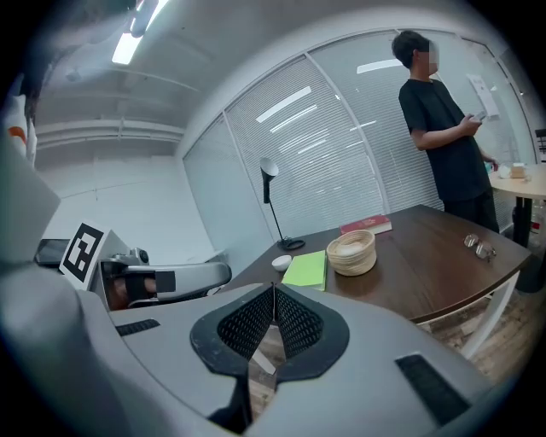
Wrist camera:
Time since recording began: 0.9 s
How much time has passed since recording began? 0.9 seconds have passed since recording began.
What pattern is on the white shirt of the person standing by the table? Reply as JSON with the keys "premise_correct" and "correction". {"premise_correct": false, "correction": "The person's shirt is black, not white."}
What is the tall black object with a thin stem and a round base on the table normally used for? It looks like a desk lamp, which is normally used to light up a work area.
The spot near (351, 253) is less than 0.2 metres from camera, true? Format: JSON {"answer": false}
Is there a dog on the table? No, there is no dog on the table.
